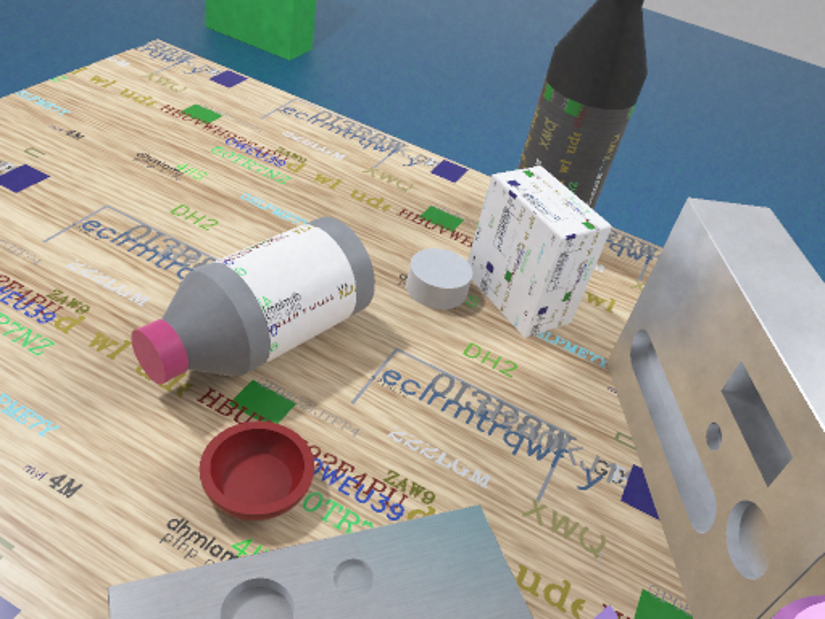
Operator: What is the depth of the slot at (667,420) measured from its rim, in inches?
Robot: 0.4
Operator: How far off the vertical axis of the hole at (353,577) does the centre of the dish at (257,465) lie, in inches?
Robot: 2.9
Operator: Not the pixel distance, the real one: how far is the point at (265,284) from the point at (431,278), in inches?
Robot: 5.0
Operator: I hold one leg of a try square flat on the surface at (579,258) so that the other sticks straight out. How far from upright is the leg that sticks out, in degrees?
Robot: 90
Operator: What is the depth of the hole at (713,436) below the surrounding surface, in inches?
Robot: 0.2
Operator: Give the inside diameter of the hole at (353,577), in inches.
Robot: 0.7
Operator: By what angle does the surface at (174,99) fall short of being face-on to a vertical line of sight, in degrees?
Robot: 0
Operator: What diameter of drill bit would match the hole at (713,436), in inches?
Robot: 0.5
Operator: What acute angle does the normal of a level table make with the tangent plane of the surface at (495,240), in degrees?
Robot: 0
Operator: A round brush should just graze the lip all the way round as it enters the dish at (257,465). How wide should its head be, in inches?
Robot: 1.7
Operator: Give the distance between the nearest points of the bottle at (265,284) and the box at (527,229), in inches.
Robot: 3.6
